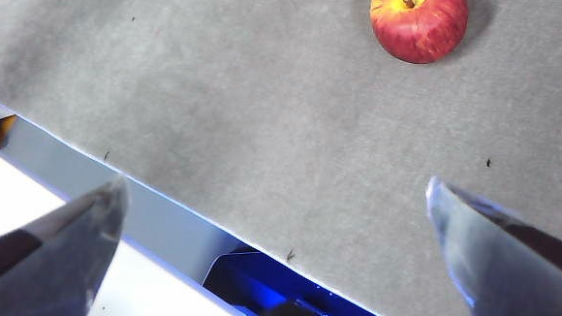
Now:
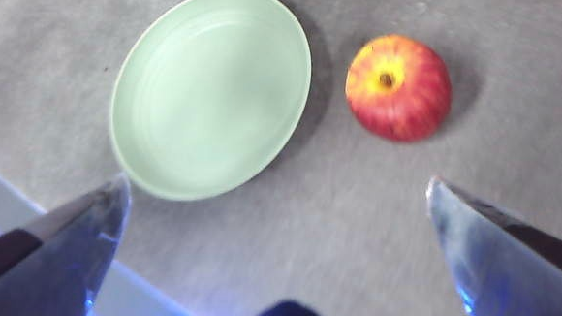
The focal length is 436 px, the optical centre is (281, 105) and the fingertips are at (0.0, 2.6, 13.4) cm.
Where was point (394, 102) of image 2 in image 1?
[417, 17]
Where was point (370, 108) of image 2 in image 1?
[395, 23]
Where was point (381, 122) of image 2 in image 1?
[404, 36]
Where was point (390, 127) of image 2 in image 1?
[413, 40]
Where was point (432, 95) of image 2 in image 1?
[452, 10]
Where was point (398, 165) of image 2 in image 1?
[417, 86]
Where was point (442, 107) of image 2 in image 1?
[460, 22]
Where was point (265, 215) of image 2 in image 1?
[293, 138]
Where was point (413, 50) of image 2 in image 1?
out of view
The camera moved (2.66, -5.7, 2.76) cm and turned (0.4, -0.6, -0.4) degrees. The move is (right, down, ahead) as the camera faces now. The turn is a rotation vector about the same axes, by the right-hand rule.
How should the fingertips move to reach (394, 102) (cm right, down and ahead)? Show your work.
Match in image 1: (417, 17)
Lens distortion: small
Corrected for the turn = (417, 17) rotated by (-0.4, 0.6, 0.4) degrees = (422, 21)
Disparity in y = 21 - 102 = -81 px
Pixels from centre = 21 - 105 = -84 px
Depth = (focal length * move down - pixels from centre * move ahead) / disparity = (436 * (-5.7) - (-84) * 2.76) / (-81) = (-2485.2 - (-231.84)) / (-81) = -2253.36 / (-81) = 27.8 cm
Right of the camera = (x - centre x) * depth / focal length = (394 - 281) * 27.8 / 436 = 7.2 cm
Down from the camera = (y - centre y) * depth / focal length = (102 - 105) * 27.8 / 436 = -0.2 cm
Offset = (right, down, depth) - fingertips = (7.2, -0.2, 27.8) - (0.0, 2.6, 13.4) = (7.2, -2.8, 14.4) cm
If I closed now, would that point be between the fingertips? no
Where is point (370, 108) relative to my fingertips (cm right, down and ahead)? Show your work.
Match in image 1: (395, 23)
Lens distortion: small
Corrected for the turn = (395, 23) rotated by (-0.4, 0.6, 0.4) degrees = (400, 27)
Disparity in y = 27 - 108 = -81 px
Pixels from centre = 27 - 105 = -78 px
Depth = (focal length * move down - pixels from centre * move ahead) / disparity = (436 * (-5.7) - (-78) * 2.76) / (-81) = (-2485.2 - (-215.28)) / (-81) = -2269.92 / (-81) = 28.0 cm
Right of the camera = (x - centre x) * depth / focal length = (370 - 281) * 28.0 / 436 = 5.7 cm
Down from the camera = (y - centre y) * depth / focal length = (108 - 105) * 28.0 / 436 = 0.2 cm
Offset = (right, down, depth) - fingertips = (5.7, 0.2, 28.0) - (0.0, 2.6, 13.4) = (5.7, -2.4, 14.6) cm
If I closed now, would that point be between the fingertips? no
